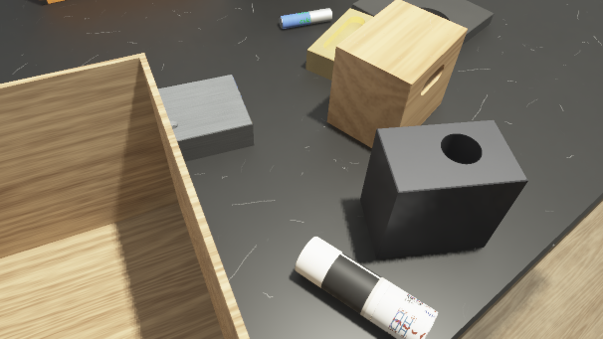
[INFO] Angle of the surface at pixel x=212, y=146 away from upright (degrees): 0 degrees
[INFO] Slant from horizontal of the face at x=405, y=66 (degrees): 0 degrees
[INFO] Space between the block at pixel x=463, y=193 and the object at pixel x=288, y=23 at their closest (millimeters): 176mm
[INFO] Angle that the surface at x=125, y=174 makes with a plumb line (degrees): 0 degrees
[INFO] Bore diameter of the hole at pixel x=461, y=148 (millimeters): 20mm
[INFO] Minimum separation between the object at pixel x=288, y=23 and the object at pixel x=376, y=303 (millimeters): 204mm
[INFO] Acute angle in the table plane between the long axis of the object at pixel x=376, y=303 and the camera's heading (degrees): 58 degrees
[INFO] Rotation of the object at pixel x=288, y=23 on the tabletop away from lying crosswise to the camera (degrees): 20 degrees
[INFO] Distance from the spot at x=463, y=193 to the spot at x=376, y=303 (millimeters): 66mm
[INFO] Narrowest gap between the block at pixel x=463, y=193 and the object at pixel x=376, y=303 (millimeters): 15mm
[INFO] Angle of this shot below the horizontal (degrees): 51 degrees
